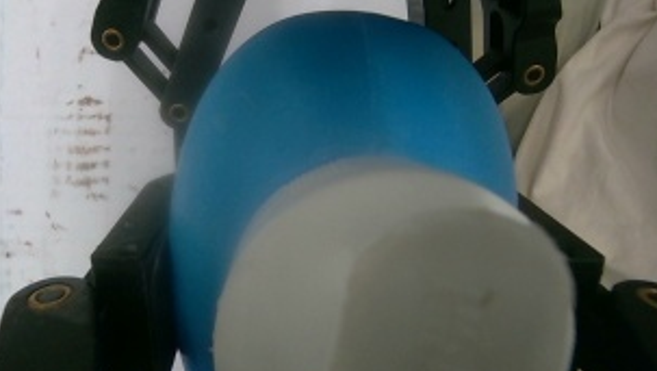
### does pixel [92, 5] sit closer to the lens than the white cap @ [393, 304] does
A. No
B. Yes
A

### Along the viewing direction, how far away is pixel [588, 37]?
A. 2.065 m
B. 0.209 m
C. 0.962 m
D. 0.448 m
D

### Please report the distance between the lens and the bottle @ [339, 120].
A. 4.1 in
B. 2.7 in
B

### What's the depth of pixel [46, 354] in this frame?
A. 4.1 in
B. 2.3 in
B

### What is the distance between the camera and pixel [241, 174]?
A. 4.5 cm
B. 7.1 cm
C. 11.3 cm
B

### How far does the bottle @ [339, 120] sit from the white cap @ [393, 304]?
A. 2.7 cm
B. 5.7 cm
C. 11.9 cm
A

